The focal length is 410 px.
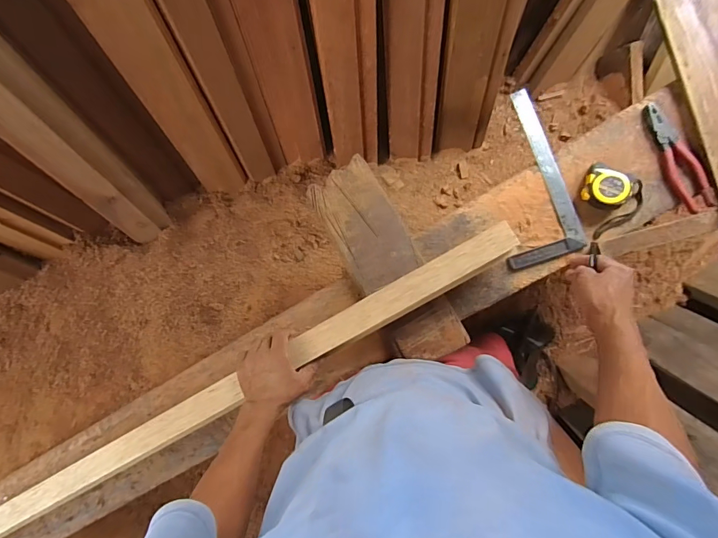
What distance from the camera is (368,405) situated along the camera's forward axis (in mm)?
441

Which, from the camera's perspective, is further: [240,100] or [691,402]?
[691,402]

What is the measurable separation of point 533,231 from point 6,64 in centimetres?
84.7

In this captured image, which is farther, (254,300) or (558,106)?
(558,106)

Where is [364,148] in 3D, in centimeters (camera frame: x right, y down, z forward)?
(1.0, -28.0, 97.2)

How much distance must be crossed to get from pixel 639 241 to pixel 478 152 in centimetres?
50.4

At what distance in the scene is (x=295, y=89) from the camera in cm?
81.9

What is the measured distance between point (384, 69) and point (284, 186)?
0.37m

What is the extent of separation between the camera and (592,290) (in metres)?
0.56

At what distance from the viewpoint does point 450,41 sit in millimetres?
785

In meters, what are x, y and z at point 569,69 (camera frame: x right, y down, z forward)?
(0.540, -0.513, 1.111)

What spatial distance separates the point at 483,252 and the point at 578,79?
0.80 m

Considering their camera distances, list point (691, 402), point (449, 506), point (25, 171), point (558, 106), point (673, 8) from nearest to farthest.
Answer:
point (449, 506) → point (673, 8) → point (25, 171) → point (691, 402) → point (558, 106)

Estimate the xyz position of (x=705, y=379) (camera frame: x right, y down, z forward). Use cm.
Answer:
(77.0, 25.0, 94.8)

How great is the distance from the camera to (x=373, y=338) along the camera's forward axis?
2.421 ft

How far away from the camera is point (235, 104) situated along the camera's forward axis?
2.631 ft

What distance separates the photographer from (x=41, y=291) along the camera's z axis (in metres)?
0.89

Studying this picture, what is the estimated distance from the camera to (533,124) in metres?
0.74

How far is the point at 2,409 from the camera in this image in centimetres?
83.2

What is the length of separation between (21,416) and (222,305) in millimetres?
483

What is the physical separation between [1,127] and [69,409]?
1.925 feet

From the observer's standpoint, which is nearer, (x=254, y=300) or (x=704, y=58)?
(x=704, y=58)

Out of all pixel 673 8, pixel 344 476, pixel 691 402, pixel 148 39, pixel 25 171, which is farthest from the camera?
pixel 691 402
